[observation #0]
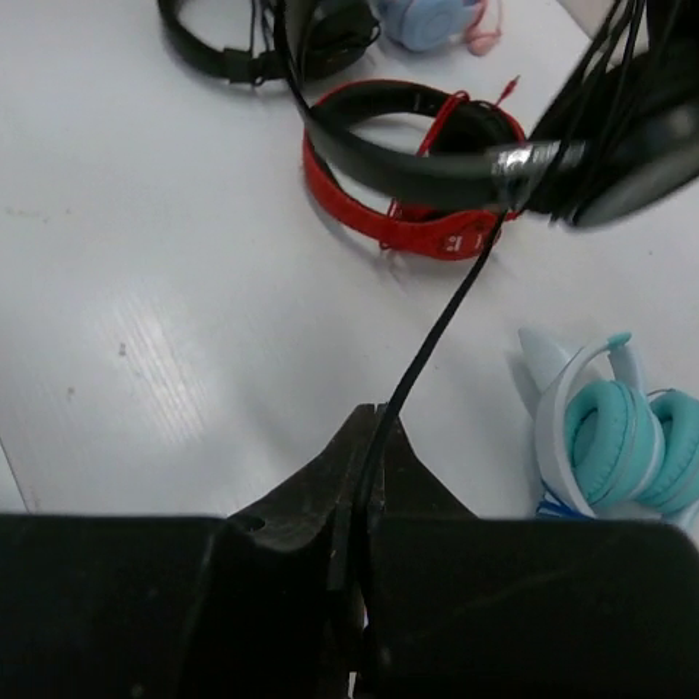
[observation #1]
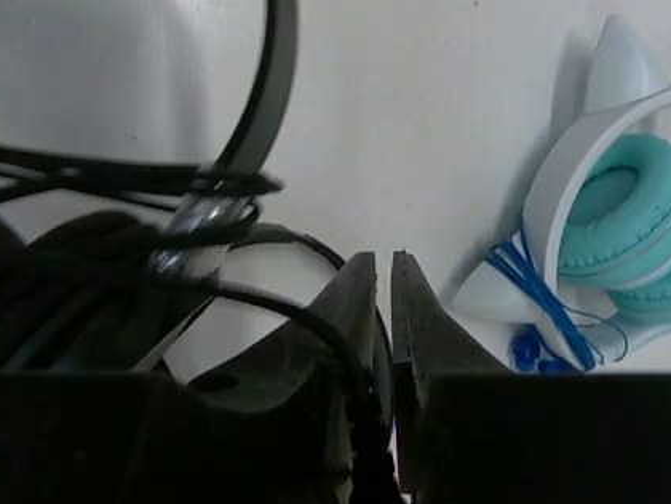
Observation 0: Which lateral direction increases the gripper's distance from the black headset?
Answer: Left.
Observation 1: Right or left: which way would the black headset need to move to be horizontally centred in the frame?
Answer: Right.
